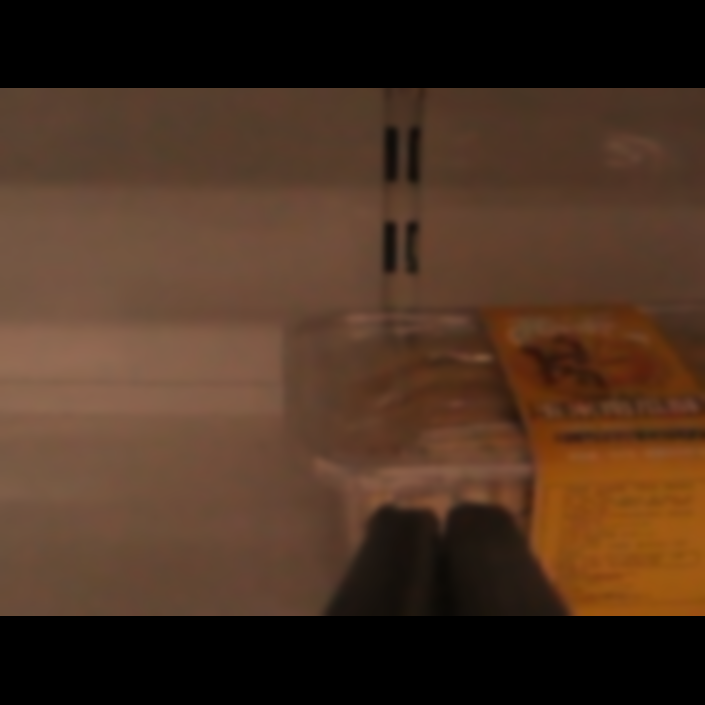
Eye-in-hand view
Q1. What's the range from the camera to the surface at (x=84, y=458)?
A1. 63.1 cm.

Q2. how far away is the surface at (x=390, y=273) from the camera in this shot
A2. 63.8 cm.

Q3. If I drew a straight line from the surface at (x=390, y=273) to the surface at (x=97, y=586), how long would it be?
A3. 21.3 cm.

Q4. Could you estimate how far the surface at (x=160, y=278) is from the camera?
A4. 64.6 cm.

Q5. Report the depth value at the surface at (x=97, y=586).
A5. 53.1 cm.

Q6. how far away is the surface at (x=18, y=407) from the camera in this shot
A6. 67.6 cm.

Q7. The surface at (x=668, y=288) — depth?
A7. 63.0 cm.

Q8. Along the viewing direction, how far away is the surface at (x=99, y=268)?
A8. 64.4 cm.

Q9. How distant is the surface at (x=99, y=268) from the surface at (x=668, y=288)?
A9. 29.0 cm.

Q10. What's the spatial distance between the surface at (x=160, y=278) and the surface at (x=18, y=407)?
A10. 10.6 cm.

